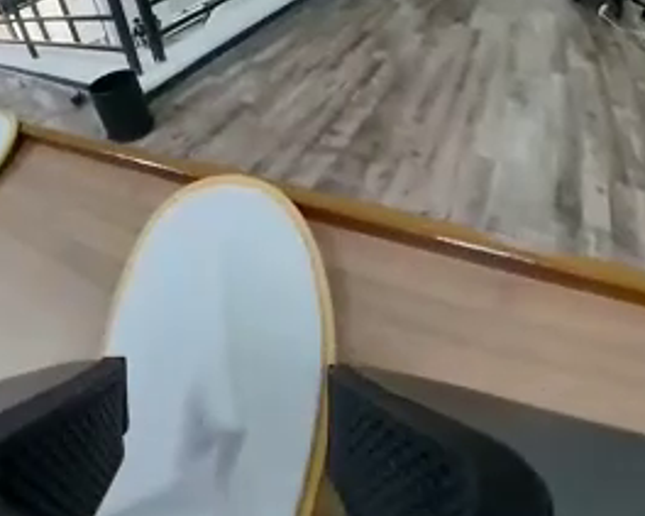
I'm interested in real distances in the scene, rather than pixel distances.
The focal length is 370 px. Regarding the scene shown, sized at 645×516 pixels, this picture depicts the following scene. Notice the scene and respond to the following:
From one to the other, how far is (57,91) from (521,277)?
8.072ft

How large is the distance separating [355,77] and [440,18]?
1.01 metres

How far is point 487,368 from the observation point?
16.1 centimetres

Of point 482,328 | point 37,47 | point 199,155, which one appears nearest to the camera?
point 482,328

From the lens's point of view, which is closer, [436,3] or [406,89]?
[406,89]

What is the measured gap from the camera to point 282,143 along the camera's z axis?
4.291 feet

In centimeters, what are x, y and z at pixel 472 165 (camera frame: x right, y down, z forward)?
(51.6, -29.4, 122.5)

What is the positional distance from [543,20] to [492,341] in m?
2.81

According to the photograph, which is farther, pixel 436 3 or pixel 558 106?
pixel 436 3

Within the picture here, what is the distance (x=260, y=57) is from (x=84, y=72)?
105.1 cm

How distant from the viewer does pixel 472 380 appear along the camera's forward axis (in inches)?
6.23

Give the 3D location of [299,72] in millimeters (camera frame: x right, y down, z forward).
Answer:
(-83, -893, 1641)

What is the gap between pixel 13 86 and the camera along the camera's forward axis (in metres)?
1.81

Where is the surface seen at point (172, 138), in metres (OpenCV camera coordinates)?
(-0.602, -0.481, 1.347)

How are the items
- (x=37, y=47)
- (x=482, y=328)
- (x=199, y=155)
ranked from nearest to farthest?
(x=482, y=328), (x=199, y=155), (x=37, y=47)

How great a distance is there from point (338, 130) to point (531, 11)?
2.05m

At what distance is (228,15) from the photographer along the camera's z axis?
6.645 feet

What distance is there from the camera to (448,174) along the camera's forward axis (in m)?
1.20

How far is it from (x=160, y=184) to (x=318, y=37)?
2.07m

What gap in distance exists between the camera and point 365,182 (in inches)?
46.53

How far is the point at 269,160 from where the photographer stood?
1.25 m

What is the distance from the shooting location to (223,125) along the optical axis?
1.39m
